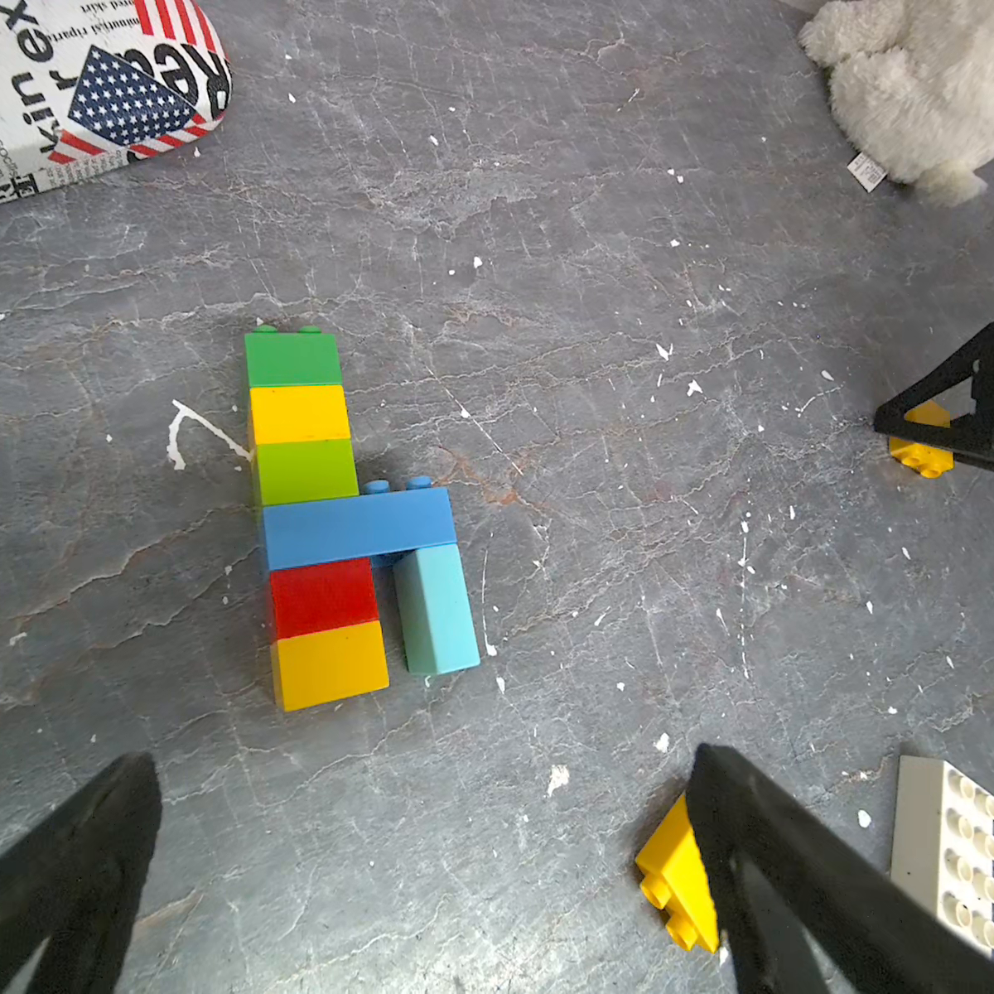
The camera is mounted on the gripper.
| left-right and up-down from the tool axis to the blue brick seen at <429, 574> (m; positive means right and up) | [0.001, -0.023] |
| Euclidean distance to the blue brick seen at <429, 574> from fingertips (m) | 0.092 |
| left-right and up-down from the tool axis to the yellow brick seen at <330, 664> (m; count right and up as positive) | [-0.029, -0.035] |
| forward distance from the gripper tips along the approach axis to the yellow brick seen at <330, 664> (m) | 0.063 |
